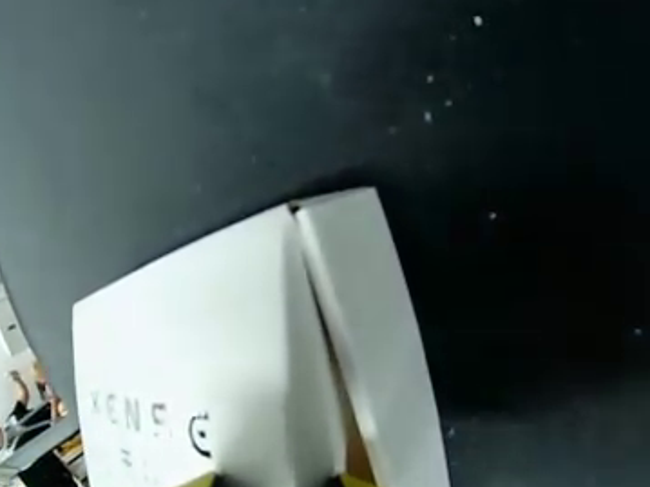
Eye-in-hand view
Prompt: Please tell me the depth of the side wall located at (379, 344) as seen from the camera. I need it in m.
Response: about 0.108 meters

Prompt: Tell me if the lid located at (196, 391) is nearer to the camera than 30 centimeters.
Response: yes

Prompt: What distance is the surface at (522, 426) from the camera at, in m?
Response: about 0.112 meters

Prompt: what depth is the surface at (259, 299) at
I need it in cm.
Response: about 9.9 centimeters

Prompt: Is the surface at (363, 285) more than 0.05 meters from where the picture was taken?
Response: yes

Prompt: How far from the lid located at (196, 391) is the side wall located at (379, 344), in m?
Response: about 0.058 meters

